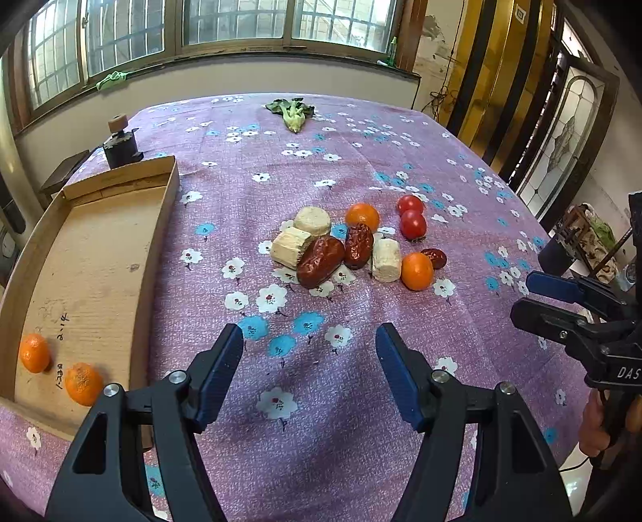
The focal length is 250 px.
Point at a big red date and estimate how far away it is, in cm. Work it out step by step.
Position in the image: (324, 254)
Edge pixels: (300, 283), (337, 239)
Apparent size = √((337 - 300)² + (283 - 239)²) = 57 px
Physical size ≈ 4.7 cm
Depth = focal length · physical size / apparent size = 250 · 4.7 / 57 = 20.6 cm
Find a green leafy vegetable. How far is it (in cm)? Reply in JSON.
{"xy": [293, 111], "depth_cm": 41.7}
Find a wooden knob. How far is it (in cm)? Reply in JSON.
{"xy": [119, 122], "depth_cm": 24.5}
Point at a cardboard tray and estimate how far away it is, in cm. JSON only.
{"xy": [110, 287], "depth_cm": 17.2}
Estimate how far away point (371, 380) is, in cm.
15.8
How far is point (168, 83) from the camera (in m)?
0.87
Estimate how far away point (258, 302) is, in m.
0.19
